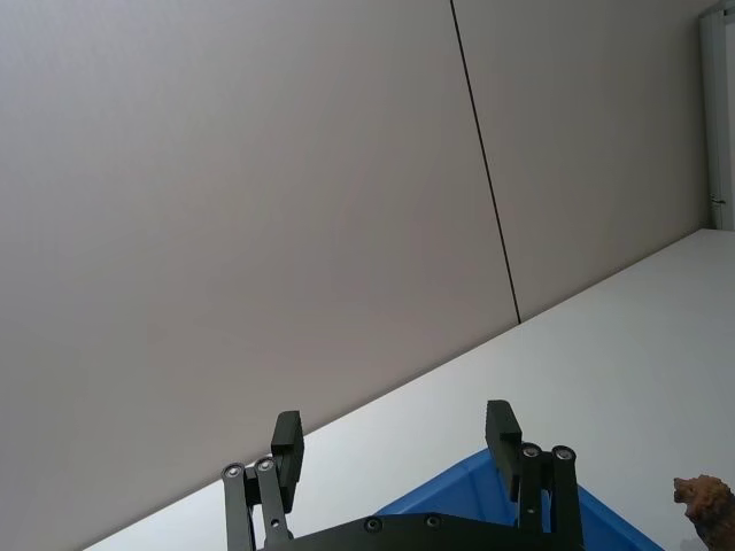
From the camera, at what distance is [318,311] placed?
0.566 m

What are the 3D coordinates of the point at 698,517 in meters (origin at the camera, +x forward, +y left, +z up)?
(0.289, -0.212, -0.160)

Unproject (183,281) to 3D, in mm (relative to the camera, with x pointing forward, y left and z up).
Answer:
(497, 205, -14)

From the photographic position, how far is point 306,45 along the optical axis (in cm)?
50.7

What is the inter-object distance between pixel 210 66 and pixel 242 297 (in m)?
0.254

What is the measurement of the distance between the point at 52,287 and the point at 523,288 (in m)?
0.603

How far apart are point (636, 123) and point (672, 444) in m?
0.523

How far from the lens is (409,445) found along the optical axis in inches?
20.05

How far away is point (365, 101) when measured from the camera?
1.787 feet

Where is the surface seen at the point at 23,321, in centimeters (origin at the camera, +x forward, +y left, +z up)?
(44.4, 34.3, -5.3)

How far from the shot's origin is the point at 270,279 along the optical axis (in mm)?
535

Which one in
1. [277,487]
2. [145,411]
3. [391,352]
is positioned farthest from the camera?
[391,352]

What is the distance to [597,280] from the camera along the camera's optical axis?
0.749 m

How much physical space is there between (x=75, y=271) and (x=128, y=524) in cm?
29.9

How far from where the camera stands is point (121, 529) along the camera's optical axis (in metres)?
0.514

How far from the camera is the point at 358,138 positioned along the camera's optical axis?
1.802ft

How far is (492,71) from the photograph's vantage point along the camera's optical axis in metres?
0.604

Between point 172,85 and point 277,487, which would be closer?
point 277,487

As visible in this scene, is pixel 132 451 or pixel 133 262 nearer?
pixel 133 262

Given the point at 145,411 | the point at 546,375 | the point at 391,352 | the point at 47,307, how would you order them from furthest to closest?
the point at 391,352 > the point at 546,375 > the point at 145,411 > the point at 47,307

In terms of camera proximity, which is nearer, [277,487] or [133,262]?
[277,487]

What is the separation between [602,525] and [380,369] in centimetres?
35.3

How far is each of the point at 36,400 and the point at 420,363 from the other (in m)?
0.452
